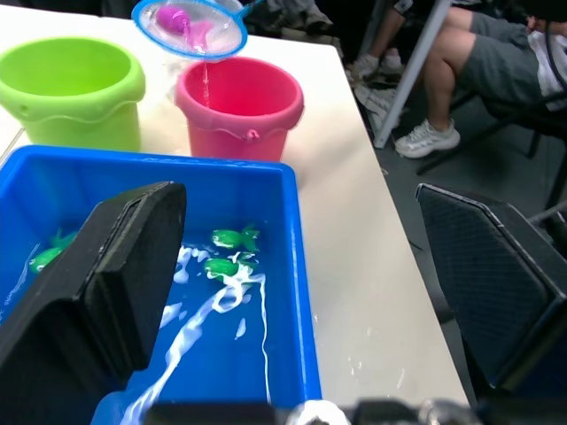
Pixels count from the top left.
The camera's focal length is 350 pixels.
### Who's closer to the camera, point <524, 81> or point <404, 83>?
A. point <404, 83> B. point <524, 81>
B. point <524, 81>

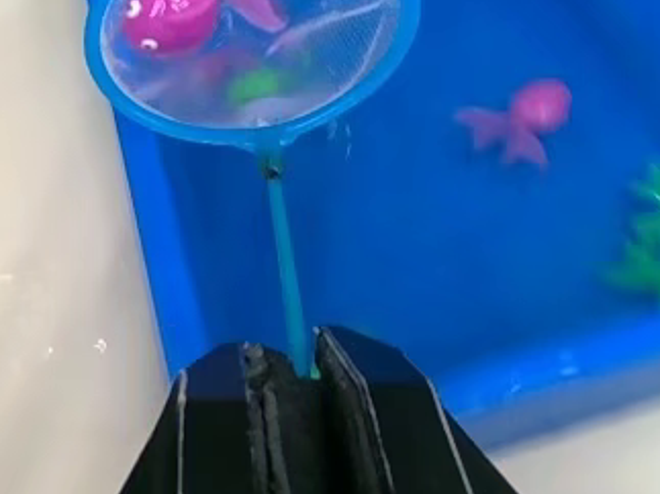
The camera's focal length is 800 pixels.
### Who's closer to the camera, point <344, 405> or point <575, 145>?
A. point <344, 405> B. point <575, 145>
A. point <344, 405>

